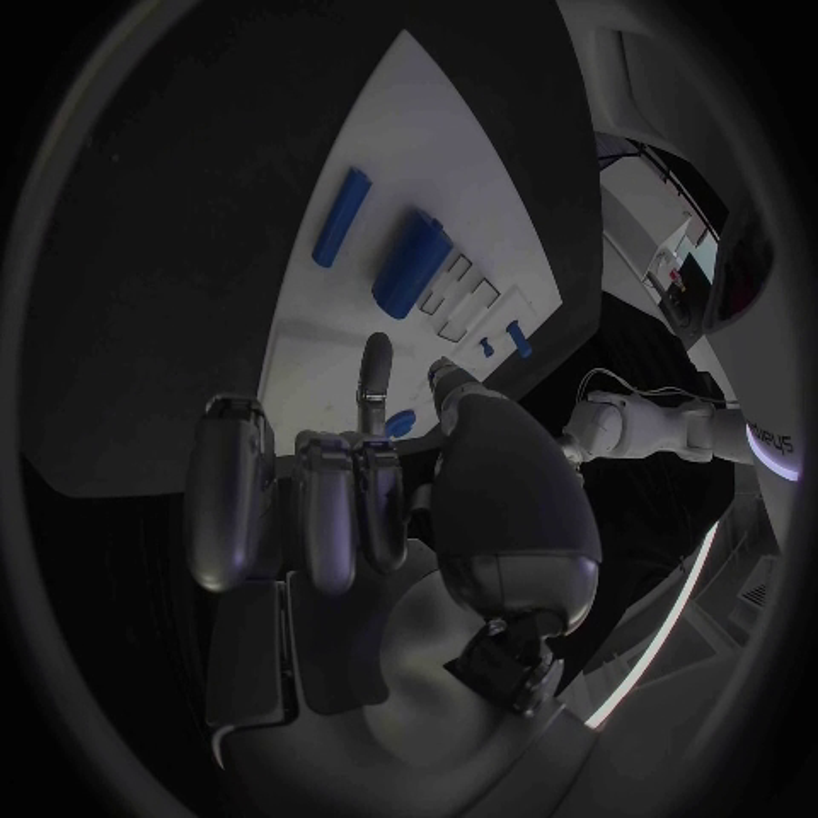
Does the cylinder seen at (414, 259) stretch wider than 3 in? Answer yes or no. no
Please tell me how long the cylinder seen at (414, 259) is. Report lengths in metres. 0.060
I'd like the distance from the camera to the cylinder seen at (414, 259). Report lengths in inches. 5.3
